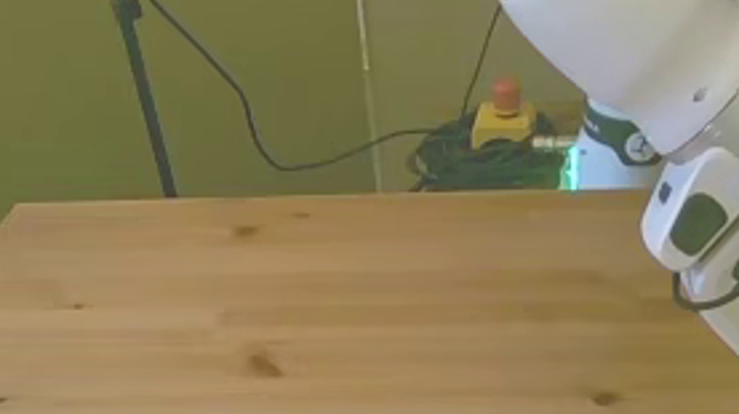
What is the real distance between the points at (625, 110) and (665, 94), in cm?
2.6
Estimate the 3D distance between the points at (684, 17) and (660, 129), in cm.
5.8
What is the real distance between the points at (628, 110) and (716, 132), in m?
0.046
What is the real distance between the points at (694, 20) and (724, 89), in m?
0.036
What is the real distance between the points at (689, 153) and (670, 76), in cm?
4.2
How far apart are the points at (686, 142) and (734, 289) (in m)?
0.085
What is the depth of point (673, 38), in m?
0.503
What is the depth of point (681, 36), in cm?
50.4
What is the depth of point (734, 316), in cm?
56.3
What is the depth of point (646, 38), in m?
0.502
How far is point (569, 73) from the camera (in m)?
0.533
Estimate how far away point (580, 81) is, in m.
0.532
